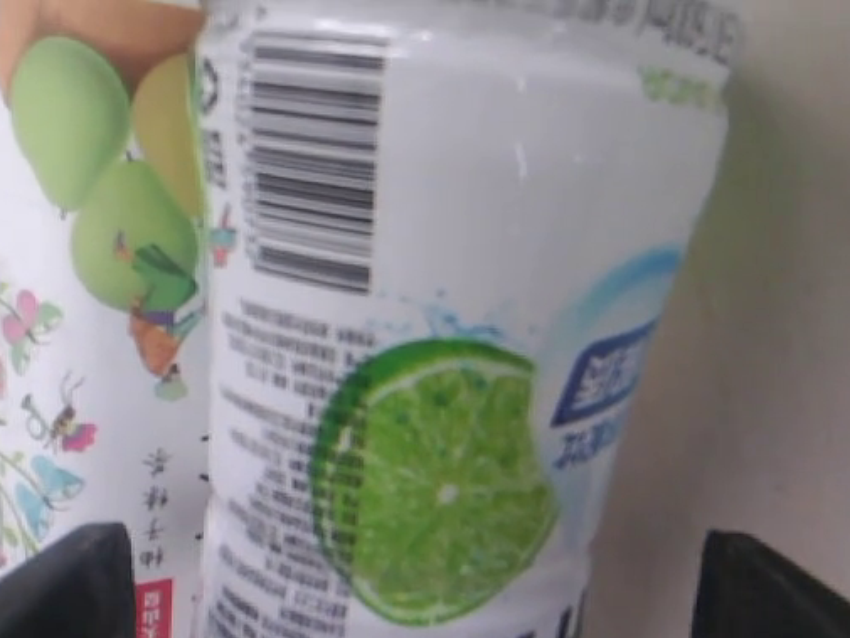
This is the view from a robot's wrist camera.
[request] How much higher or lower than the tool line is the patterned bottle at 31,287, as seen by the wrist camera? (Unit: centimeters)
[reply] 3.8 up
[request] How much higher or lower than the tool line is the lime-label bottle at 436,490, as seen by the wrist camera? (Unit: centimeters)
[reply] 2.4 up
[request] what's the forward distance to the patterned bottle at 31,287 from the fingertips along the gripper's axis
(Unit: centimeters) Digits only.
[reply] 2.4
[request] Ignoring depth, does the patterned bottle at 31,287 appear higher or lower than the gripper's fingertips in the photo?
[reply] higher
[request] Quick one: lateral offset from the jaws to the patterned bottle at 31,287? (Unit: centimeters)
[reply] 6.1 to the left
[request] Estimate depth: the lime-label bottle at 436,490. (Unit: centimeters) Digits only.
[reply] 9.6
